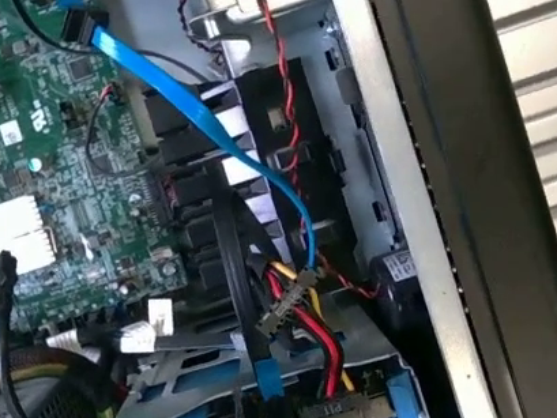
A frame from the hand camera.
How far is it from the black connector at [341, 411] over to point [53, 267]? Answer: That's roughly 21.0 cm.
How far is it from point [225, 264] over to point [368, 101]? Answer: That's roughly 6.9 cm.
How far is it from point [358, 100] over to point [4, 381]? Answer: That's roughly 19.4 cm.
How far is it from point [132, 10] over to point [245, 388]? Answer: That's roughly 23.5 cm.
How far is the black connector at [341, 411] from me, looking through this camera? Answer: Close to 18.4 cm.
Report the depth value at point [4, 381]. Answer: Point [4, 381] sits about 22.8 cm away.
